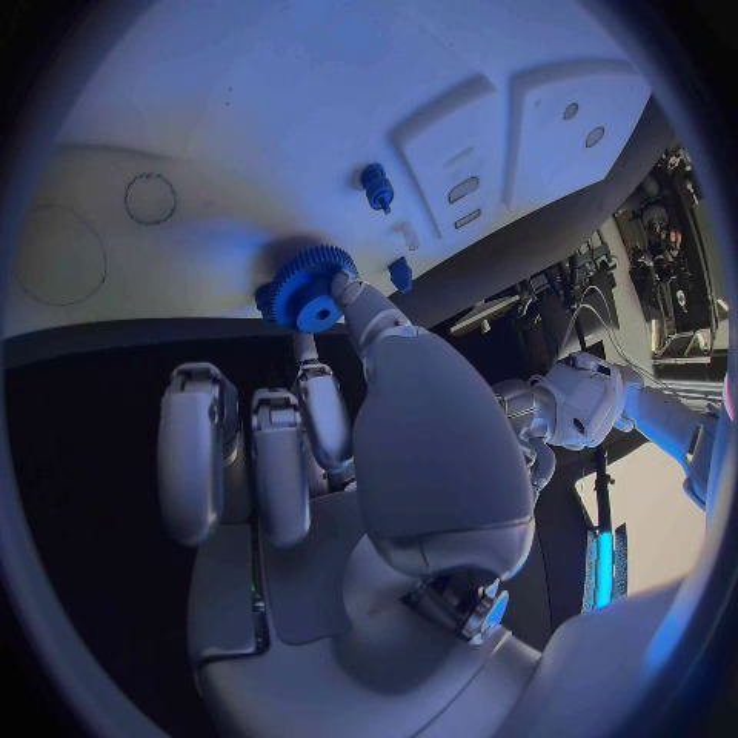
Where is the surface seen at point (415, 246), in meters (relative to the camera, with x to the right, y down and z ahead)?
(0.039, -0.072, 0.138)

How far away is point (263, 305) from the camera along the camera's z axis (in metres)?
0.14

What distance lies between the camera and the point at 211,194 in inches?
2.42

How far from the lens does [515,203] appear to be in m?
0.13

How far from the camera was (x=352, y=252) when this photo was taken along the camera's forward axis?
149 millimetres

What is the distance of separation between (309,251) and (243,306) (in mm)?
78

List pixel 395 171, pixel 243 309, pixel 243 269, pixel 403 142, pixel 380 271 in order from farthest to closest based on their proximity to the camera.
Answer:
pixel 380 271 → pixel 243 309 → pixel 243 269 → pixel 395 171 → pixel 403 142

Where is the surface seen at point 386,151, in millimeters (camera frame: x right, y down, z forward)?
(11, -84, 78)

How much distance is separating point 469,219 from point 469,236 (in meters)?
0.04

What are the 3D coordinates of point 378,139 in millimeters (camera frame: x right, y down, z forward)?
(7, -83, 71)

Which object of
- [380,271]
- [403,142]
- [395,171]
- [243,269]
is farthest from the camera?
[380,271]

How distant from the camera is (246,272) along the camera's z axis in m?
0.12

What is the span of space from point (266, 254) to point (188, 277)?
0.05 meters

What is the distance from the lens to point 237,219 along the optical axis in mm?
80

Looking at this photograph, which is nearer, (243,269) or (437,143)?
(437,143)

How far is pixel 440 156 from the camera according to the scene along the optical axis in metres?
0.08

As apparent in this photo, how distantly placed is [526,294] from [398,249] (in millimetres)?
1417

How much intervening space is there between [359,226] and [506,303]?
159.2cm

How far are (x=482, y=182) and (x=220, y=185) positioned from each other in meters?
0.15

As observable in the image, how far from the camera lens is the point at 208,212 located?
0.222 ft

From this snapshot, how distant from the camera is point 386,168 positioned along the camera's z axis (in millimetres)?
88

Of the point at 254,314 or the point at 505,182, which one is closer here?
the point at 505,182

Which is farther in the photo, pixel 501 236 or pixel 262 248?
pixel 501 236
